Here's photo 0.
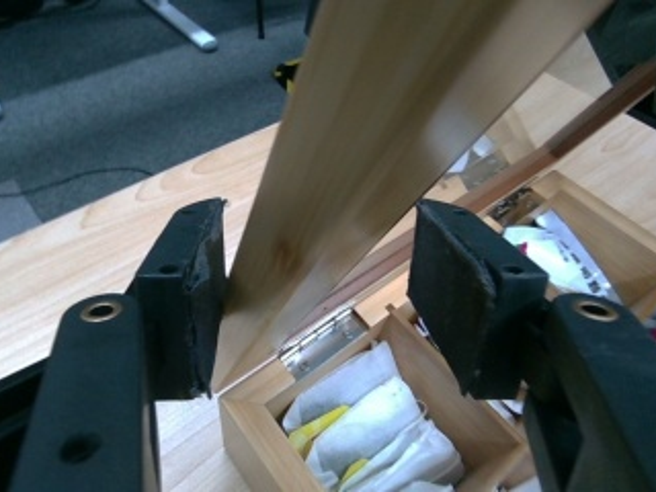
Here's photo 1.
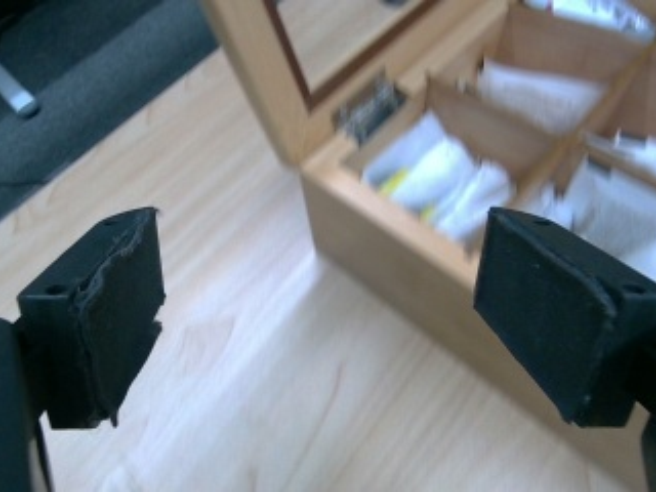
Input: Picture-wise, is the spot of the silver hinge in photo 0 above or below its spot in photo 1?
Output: below
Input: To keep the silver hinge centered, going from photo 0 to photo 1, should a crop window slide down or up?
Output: up
